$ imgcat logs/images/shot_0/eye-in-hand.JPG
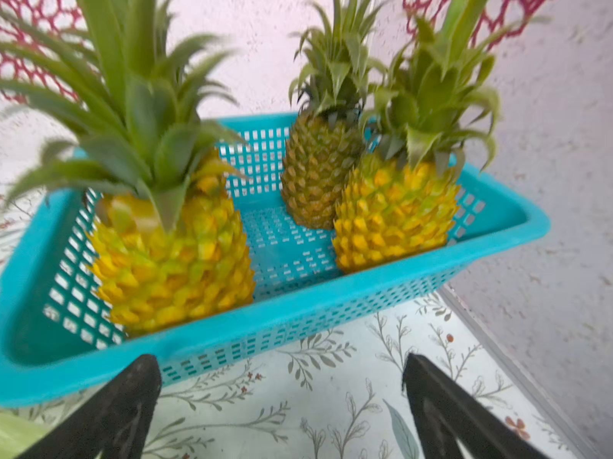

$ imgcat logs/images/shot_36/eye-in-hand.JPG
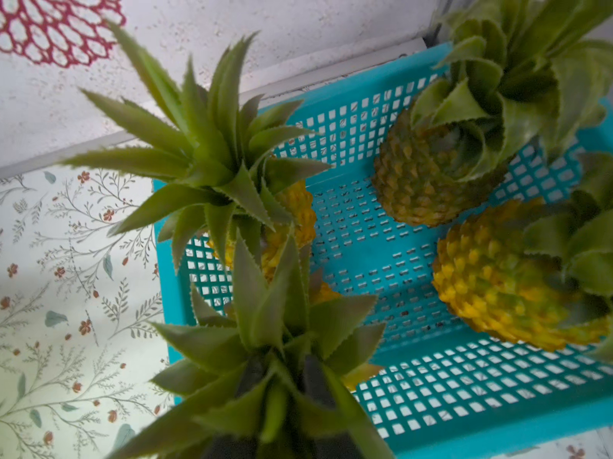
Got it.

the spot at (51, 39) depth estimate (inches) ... 10
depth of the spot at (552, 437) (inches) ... 6
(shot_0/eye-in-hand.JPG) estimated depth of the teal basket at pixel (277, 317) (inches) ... 5
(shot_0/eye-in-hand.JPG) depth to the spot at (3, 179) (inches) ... 14
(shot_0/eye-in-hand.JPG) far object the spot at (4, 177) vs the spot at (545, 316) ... spot at (4, 177)
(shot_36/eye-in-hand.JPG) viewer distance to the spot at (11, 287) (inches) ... 12
